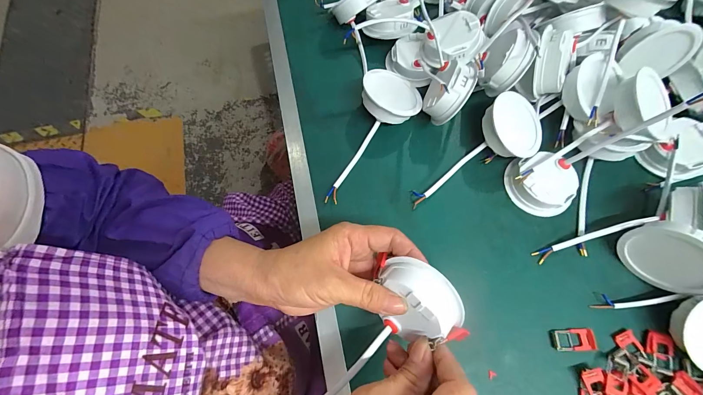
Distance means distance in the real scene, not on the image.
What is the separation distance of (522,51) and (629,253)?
0.221 m

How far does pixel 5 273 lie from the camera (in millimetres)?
160

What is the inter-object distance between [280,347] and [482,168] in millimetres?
296

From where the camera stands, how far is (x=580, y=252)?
312 mm

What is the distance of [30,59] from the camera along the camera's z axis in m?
1.348

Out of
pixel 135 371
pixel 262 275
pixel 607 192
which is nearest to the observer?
pixel 135 371

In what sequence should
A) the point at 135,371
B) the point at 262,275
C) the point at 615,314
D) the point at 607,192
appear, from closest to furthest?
the point at 135,371 → the point at 262,275 → the point at 615,314 → the point at 607,192

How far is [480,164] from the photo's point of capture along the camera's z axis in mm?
345

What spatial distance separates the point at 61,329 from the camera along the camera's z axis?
16.6 centimetres

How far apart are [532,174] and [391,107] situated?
6.37 inches

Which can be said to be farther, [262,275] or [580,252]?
[580,252]

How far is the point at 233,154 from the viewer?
1219 mm

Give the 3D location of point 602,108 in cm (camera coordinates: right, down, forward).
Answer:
(25.7, -9.2, 31.6)

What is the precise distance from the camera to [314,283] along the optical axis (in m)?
0.218

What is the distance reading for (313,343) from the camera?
395 mm

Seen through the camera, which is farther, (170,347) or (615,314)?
(615,314)

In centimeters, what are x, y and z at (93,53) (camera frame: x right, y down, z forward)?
(-114.7, -64.0, 136.7)

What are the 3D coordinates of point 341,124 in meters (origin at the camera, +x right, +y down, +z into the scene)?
(-0.012, -0.088, 0.370)

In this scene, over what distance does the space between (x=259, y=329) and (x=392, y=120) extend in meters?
0.273

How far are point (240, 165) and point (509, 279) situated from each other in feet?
3.590

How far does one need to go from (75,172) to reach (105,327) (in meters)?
0.155

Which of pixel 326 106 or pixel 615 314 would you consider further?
pixel 326 106

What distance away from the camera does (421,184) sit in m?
0.342
